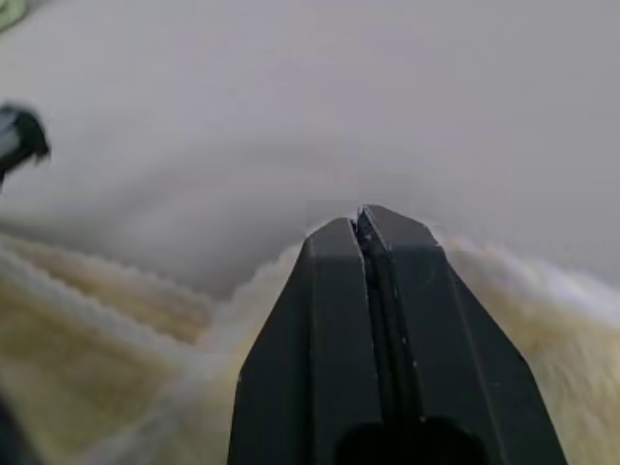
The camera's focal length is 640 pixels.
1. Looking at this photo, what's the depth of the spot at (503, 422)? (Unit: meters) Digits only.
0.062
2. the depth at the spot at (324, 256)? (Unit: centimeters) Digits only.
8.0
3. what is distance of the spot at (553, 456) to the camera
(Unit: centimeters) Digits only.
6.1
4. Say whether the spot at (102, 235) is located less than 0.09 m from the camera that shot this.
No
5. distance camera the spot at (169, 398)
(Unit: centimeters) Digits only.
13.7
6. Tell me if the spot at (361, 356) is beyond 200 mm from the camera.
No
